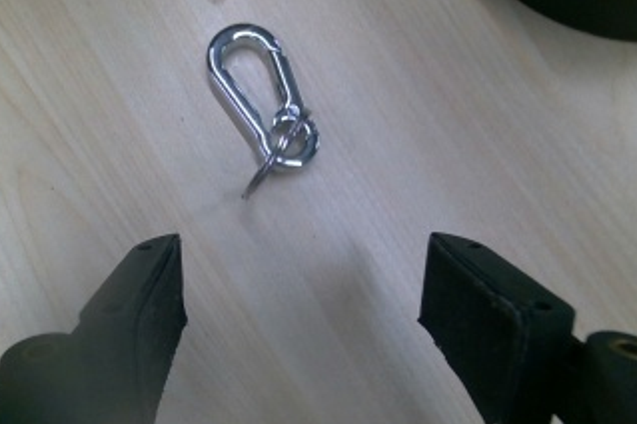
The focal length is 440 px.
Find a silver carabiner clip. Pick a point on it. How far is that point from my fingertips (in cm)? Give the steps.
Where the fingertips would meet: at (299, 263), depth ≈ 11.2 cm
Silver carabiner clip: at (292, 127), depth ≈ 13.4 cm
Ahead = object depth - fingertip depth = 13.4 - 11.2 = 2.2 cm
Right of the fingertips ≈ 0.0 cm
Down from the fingertips ≈ -4.1 cm
Total distance = √(ahead² + right² + down²) = √(2.2² + 0.0² + (-4.1)²) = 4.7 cm
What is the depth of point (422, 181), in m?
0.136
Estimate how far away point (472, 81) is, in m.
0.138
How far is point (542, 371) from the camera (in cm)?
6.7
